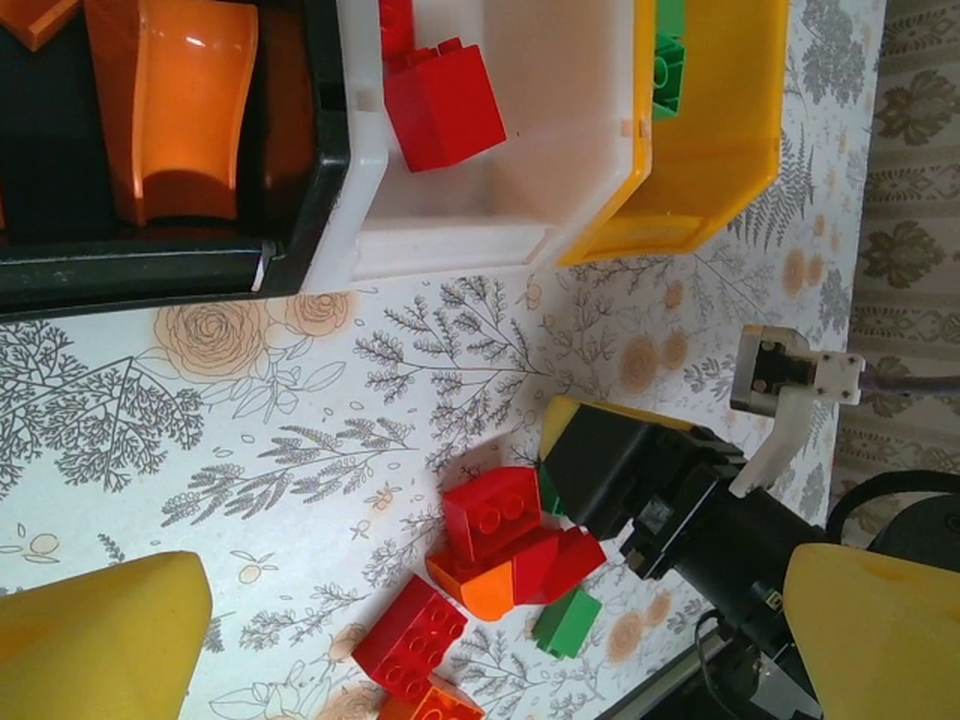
Operator: In image coordinates where x increases rightward, what sign, negative or positive, does the horizontal displacement from the orange curved lego @ <171, 59> to the red lego @ <441, 104> have?
Robot: positive
Operator: If a bug swapped left and right in a detector, which object would it wrongly call the left one, the red lego @ <441, 104> or the orange curved lego @ <171, 59>?
Robot: the red lego
